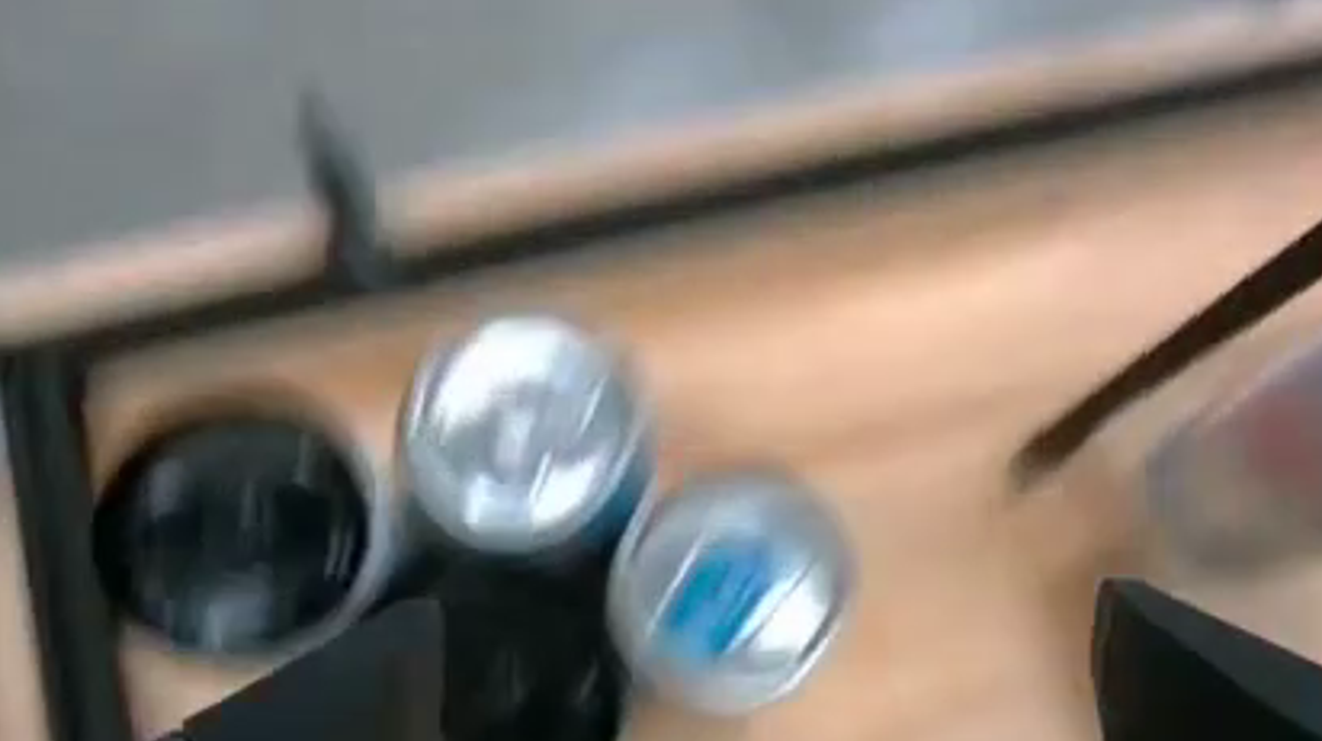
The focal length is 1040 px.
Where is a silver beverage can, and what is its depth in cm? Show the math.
Pixel: (736, 556)
Edges: (674, 697), (785, 476)
Size in the image = sqrt((785 - 674)^2 + (697 - 476)^2) = 247 px
Physical size: about 5.6 cm
Depth = focal length * physical size / size in the image = 1040 * 5.6 / 247 = 23.6 cm
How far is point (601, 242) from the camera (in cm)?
38.9
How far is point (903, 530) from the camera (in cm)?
37.5
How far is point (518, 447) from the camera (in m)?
0.248
